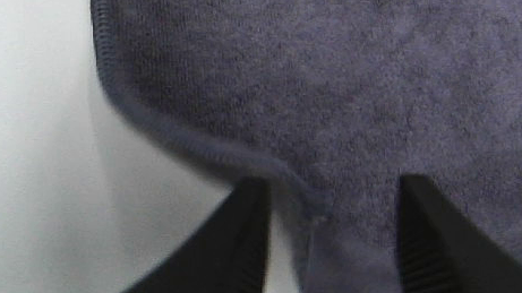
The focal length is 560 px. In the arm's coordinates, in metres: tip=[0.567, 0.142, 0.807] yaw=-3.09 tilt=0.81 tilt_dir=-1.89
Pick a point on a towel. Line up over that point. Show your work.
Towel: at (367, 27)
Going straight down, the gripper lands at: (243, 242)
Gap right in the picture ≈ 0.049 m
Gap up in the picture ≈ 0.091 m
Picture right, in the arm's axes = (cos(yaw), sin(yaw)) = (cos(-3.09), sin(-3.09)) = (-0.999, -0.052)
Picture up, in the arm's axes = (-sin(yaw), cos(yaw)) = (0.052, -0.999)
Move = gap right * picture right + gap up * picture up = 0.049 * (-0.999, -0.052) + 0.091 * (0.052, -0.999) = (-0.044, -0.093) m
New position = tip + move = (0.567, 0.142) + (-0.044, -0.093) = (0.523, 0.049) m
Length of the move = sqrt((-0.044)^2 + (-0.093)^2) = 0.103 m
Lined up already (within 0.02 m)? 0.103 >= 0.02, so no
